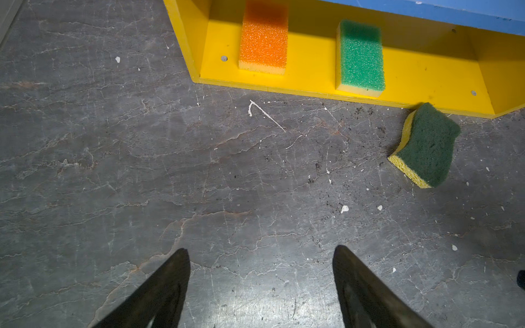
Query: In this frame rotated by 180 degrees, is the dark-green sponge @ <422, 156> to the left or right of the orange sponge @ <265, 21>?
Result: Left.
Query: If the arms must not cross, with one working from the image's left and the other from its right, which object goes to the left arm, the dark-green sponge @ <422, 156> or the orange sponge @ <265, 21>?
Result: The orange sponge.
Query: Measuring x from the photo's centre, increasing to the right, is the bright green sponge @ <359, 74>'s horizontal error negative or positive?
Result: Positive.
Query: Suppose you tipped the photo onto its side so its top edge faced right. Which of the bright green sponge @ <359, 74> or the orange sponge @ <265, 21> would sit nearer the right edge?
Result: The orange sponge.
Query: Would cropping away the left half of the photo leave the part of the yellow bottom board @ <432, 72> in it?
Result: Yes.
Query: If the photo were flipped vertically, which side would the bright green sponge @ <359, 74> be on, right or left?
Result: Right.
